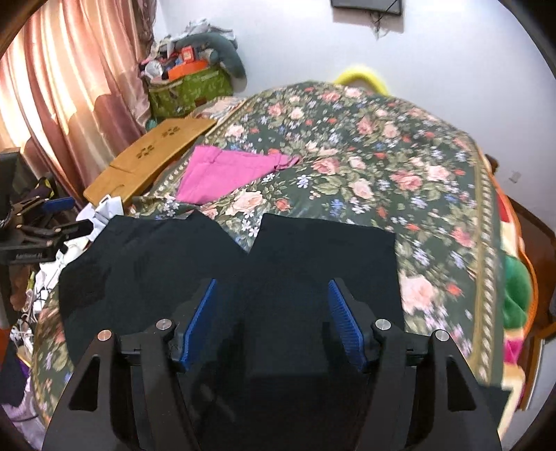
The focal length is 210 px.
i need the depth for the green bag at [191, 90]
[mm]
The camera sees the green bag at [191, 90] at a depth of 1162 millimeters.
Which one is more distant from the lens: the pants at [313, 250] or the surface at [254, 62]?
Seen from the camera, of the pants at [313, 250] and the surface at [254, 62] the further one is the surface at [254, 62].
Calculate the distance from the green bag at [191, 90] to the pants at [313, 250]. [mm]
Taking depth into account, the green bag at [191, 90] and the pants at [313, 250] are 1467 millimeters apart.
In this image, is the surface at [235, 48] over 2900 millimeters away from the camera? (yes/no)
No
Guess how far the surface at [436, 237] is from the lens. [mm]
Relative to the camera, the surface at [436, 237] sits at a depth of 252 millimeters.
